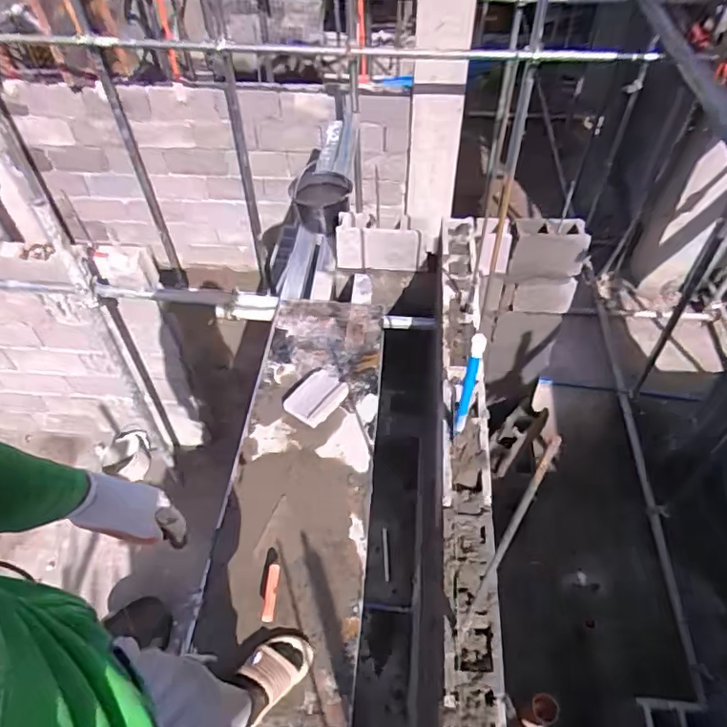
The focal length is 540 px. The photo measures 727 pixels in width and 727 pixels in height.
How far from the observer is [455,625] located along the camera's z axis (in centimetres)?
117.5

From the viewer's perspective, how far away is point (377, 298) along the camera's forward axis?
215.0 cm

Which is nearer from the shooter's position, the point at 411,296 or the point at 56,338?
the point at 411,296

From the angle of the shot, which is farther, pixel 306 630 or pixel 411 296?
pixel 411 296

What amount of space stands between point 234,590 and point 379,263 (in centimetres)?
125.4

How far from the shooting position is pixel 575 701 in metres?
2.230

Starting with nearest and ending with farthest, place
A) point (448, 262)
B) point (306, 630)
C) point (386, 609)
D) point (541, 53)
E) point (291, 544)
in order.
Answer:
1. point (306, 630)
2. point (291, 544)
3. point (448, 262)
4. point (541, 53)
5. point (386, 609)

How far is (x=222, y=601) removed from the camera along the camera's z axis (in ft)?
4.392

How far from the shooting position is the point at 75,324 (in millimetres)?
2490

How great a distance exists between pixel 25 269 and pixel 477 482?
200.6 cm

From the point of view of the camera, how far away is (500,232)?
1968 millimetres

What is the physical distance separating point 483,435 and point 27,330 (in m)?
2.207

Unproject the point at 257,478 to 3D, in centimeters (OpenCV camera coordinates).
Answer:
(-30.7, 33.2, 156.2)

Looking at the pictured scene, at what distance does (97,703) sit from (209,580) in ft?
3.663

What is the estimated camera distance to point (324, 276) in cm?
213.4

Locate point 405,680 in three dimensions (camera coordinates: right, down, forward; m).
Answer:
(0.192, 1.432, 2.446)

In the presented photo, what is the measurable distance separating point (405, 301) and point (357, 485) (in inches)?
33.82

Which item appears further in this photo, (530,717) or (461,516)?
(530,717)

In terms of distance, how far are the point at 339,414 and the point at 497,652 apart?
784 mm

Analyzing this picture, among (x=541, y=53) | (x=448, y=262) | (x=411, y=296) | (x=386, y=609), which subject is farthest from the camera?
(x=386, y=609)

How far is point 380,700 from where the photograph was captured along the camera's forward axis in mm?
2442

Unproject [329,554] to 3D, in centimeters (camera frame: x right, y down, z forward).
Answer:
(-8.8, 49.6, 140.4)

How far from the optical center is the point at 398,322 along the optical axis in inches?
78.45
